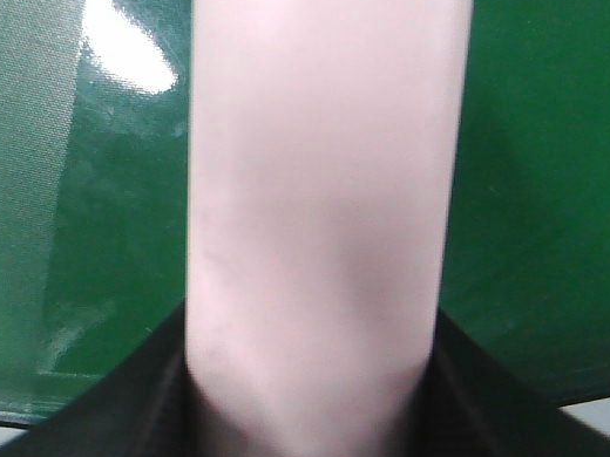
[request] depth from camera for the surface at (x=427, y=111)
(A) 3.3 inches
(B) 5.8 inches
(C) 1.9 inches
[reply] A
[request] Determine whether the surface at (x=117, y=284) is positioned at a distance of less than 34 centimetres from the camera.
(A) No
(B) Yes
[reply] B
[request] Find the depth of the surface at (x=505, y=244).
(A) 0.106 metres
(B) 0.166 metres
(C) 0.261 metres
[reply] C
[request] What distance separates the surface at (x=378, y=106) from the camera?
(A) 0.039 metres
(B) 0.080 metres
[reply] B
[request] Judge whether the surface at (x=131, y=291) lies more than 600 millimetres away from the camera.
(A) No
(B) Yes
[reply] A
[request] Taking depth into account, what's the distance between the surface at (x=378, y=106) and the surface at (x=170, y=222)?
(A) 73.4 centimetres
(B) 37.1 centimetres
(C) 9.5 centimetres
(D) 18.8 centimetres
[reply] D
